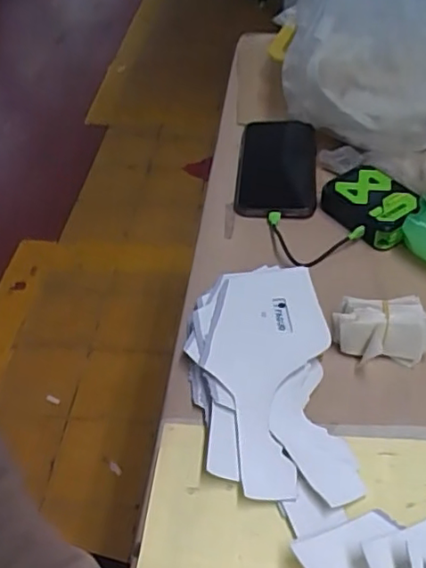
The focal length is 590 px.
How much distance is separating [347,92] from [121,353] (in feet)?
3.01

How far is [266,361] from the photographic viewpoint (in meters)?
0.44

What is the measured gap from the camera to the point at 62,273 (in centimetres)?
157.2

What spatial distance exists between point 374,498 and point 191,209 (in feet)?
4.68

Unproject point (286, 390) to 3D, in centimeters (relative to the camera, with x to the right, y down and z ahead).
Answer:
(5.4, 7.8, 42.7)

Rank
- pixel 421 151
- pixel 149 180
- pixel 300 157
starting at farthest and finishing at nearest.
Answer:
1. pixel 149 180
2. pixel 300 157
3. pixel 421 151

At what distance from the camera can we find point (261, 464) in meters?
0.39

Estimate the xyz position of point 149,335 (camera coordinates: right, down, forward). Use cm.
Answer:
(-15.2, 12.3, 140.6)

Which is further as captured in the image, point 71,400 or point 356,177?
point 71,400

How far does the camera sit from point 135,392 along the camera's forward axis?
1.30 m

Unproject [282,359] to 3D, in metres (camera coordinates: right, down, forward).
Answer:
(0.052, 0.057, 0.443)

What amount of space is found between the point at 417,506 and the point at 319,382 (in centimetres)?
11.2

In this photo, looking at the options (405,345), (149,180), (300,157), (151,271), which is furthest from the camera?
(149,180)

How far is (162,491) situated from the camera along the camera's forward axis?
1.282 feet

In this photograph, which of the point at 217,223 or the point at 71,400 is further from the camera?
the point at 71,400

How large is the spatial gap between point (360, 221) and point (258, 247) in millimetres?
100

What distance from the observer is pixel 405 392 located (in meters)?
0.44

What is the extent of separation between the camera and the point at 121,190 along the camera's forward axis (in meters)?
1.85

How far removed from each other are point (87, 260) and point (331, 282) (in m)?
1.15

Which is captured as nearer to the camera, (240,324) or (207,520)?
(207,520)

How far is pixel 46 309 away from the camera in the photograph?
151.4 cm

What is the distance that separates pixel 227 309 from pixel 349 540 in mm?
199

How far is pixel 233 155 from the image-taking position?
664 mm
